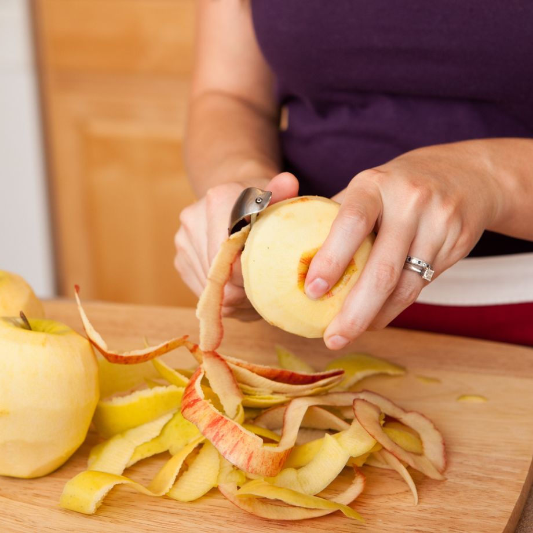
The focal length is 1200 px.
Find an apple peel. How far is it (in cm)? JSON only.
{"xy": [280, 510], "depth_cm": 57.7}
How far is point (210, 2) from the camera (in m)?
0.839
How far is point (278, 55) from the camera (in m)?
0.776
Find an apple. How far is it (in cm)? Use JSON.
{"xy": [24, 393], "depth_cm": 58.0}
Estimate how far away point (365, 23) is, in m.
0.736
